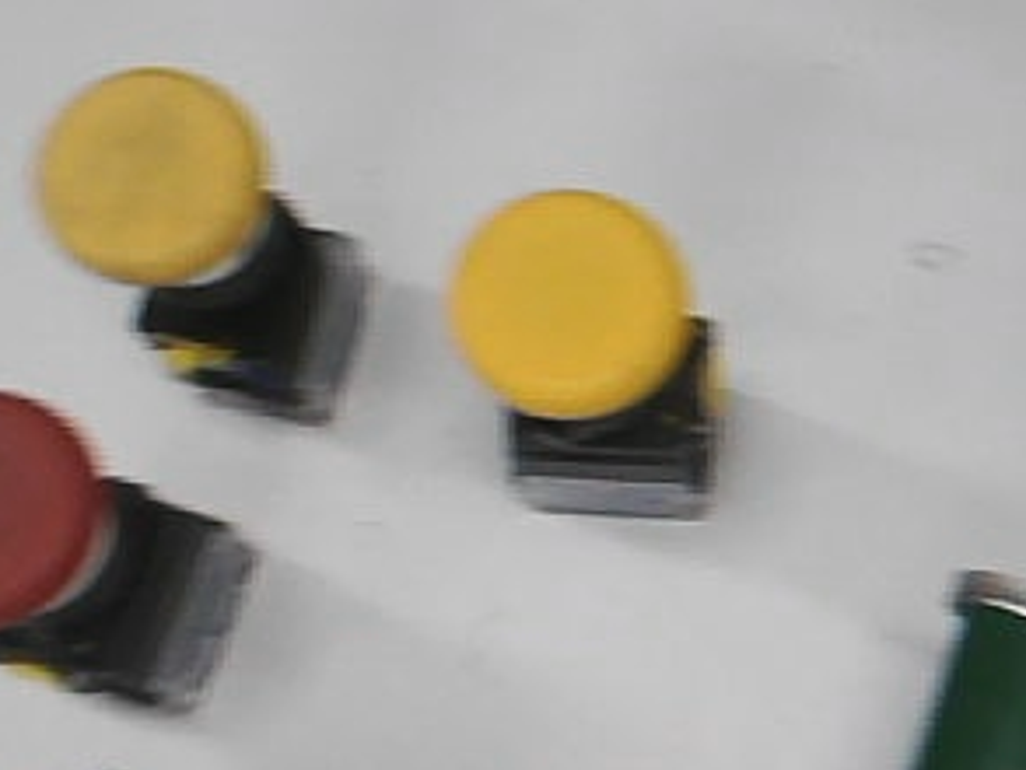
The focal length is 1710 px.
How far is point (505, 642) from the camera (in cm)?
32.8
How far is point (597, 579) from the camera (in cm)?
33.1
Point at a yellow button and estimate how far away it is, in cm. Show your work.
Position in the image: (572, 323)
Opposite edges: (453, 304), (688, 304)
Size in the image = 688 − 453 = 235 px
Physical size ≈ 3.7 cm
Distance from the camera = focal length × physical size ÷ size in the image = 1710 × 3.7 ÷ 235 = 26.9 cm
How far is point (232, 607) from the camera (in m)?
0.332
